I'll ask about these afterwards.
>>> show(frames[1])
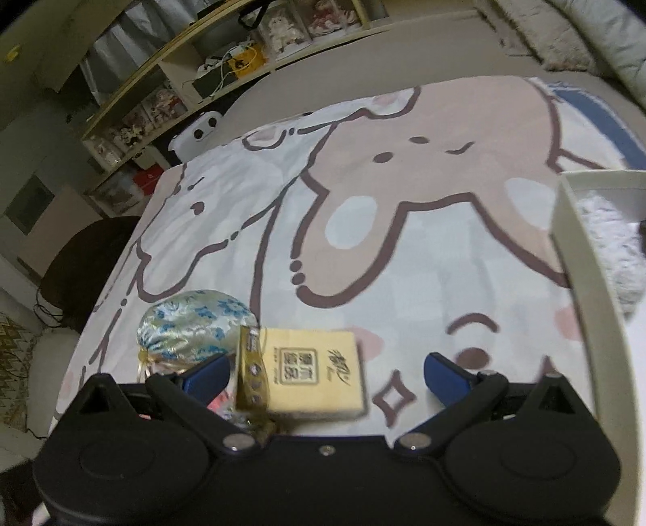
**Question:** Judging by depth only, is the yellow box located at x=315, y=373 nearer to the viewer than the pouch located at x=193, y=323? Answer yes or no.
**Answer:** Yes.

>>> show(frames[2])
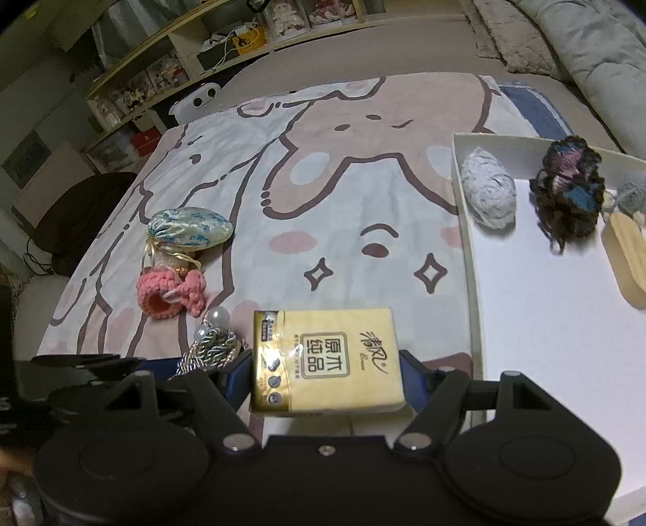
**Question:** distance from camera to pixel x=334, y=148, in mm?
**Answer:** ~363 millimetres.

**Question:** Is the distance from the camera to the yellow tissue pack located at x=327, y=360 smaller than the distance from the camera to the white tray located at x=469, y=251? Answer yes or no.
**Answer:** Yes.

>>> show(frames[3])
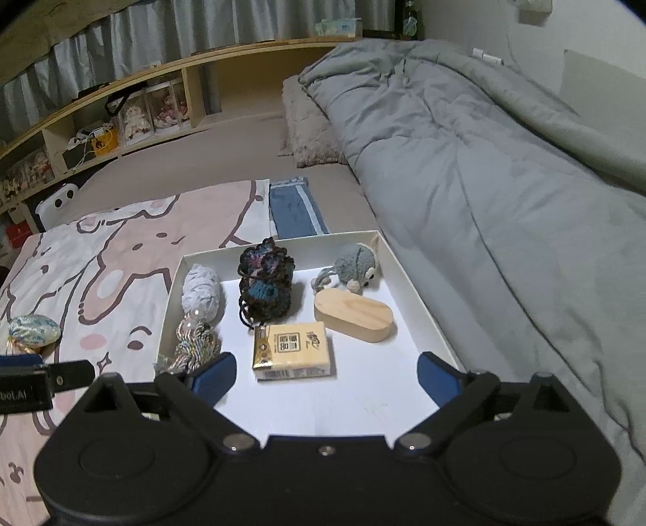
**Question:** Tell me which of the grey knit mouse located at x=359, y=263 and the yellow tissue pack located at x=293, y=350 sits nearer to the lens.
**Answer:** The yellow tissue pack.

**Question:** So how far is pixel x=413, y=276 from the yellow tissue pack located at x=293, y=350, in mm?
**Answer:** ~204 millimetres.

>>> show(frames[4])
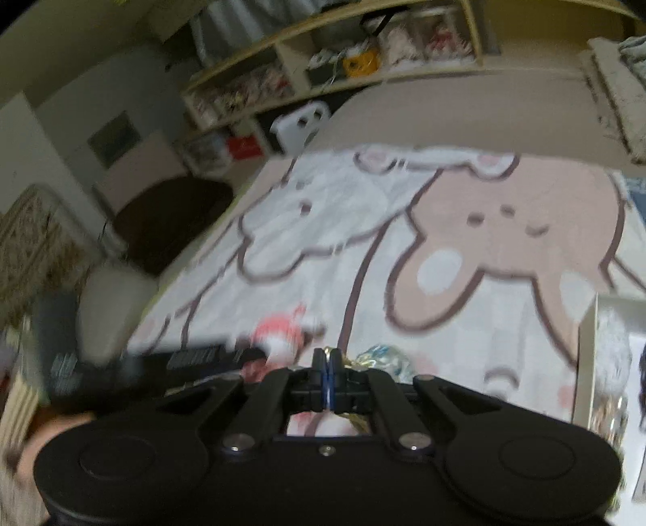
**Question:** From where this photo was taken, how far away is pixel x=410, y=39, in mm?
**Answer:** ~754 millimetres.

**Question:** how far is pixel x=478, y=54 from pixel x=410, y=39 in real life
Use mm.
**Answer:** ~252 millimetres.

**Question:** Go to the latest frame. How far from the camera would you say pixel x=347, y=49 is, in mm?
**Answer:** ~867 millimetres.

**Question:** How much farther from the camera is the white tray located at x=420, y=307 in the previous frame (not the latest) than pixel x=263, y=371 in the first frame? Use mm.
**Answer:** 143 millimetres.

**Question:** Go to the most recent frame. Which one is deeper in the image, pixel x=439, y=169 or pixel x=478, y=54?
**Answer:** Pixel x=478, y=54.

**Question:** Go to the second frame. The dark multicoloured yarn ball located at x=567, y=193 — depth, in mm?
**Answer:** ~178 millimetres.

